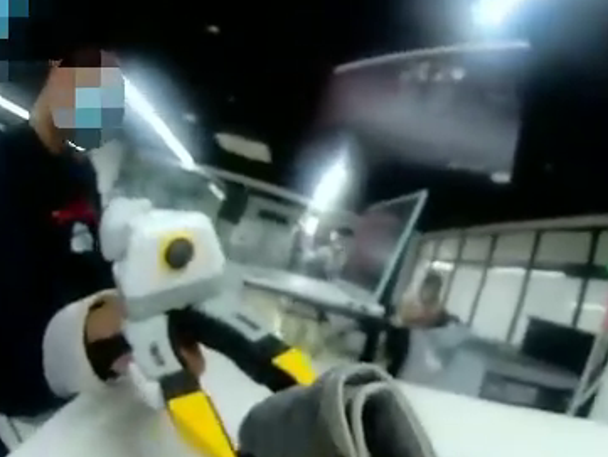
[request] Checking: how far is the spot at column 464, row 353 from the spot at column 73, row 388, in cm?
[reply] 228.4 centimetres.
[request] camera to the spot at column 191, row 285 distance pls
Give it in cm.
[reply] 23.9 centimetres.
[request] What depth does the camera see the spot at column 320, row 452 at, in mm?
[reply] 116 millimetres.
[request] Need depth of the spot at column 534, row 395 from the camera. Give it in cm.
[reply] 187.5 centimetres.
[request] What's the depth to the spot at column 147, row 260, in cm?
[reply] 22.0 centimetres.
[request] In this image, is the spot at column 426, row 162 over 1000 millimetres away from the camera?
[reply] No.
